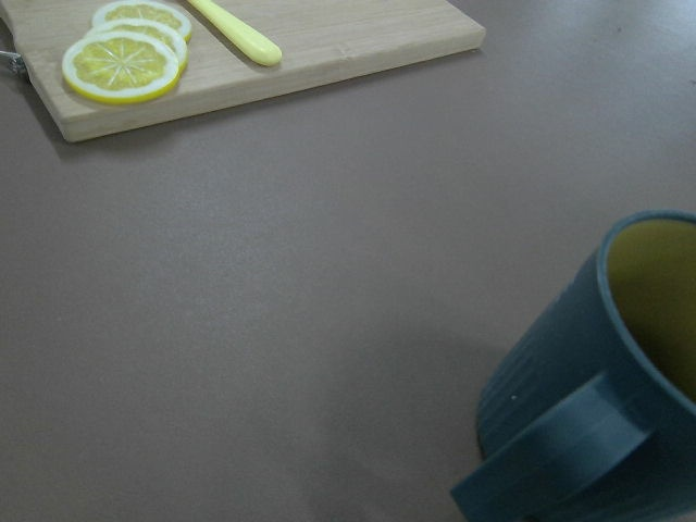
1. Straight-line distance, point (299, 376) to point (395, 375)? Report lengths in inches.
About 1.6 in
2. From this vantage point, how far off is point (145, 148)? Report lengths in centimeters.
About 27.1 cm
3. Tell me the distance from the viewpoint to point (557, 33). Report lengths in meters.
About 0.472 m
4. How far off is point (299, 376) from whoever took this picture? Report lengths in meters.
About 0.207 m
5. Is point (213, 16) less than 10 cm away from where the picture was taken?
No
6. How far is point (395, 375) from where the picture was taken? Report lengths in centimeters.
About 21.6 cm
